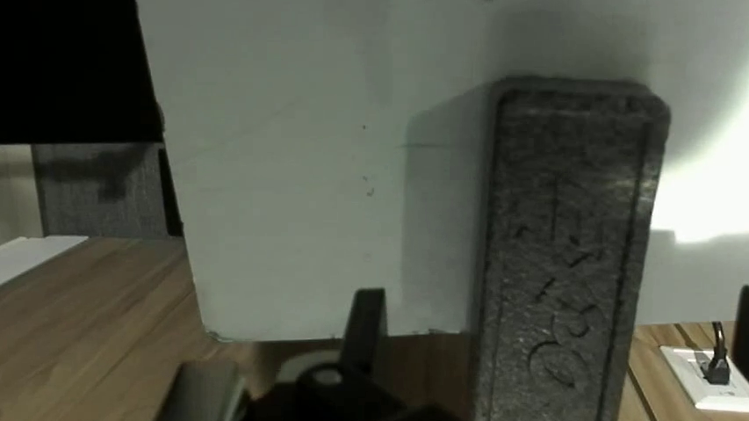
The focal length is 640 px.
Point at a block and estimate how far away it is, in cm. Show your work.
Pixel: (568, 261)
Edge pixels: (477, 253), (643, 269)
Apparent size = sqrt((643 - 477)^2 + (269 - 253)^2) = 167 px
Physical size ≈ 5.1 cm
Distance from the camera = focal length * physical size / apparent size = 640 * 5.1 / 167 = 19.5 cm
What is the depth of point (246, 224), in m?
0.23
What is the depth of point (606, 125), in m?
0.18
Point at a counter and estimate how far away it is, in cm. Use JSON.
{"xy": [40, 337], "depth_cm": 86.2}
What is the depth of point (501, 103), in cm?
18.6
